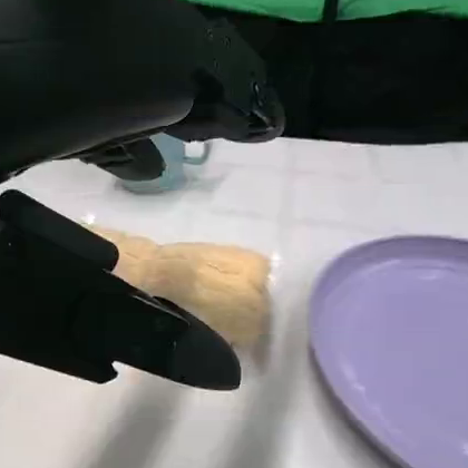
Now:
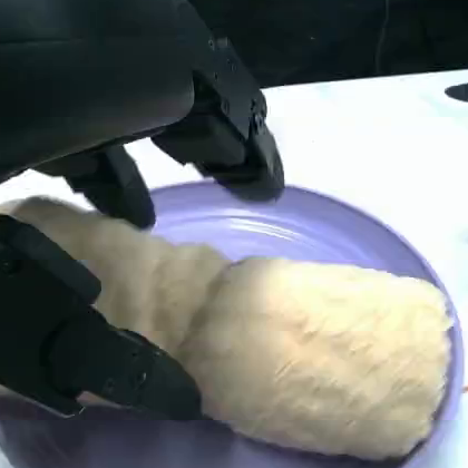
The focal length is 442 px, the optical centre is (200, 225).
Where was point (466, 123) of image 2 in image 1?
out of view
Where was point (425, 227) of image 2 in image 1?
out of view
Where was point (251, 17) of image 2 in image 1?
[460, 57]
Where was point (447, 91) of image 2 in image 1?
out of view
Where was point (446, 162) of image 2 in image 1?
out of view
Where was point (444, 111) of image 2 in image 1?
out of view
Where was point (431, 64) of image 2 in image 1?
out of view
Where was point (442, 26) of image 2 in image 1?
out of view
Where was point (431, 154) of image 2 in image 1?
out of view
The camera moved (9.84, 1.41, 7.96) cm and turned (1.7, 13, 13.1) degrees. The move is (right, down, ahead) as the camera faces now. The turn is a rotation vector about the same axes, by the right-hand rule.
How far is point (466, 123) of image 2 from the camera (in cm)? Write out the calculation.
In image 1: out of view, so can't triangulate
Depth ≈ 37.5 cm
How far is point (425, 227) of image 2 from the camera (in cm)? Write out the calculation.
In image 1: out of view, so can't triangulate
Depth ≈ 25.9 cm
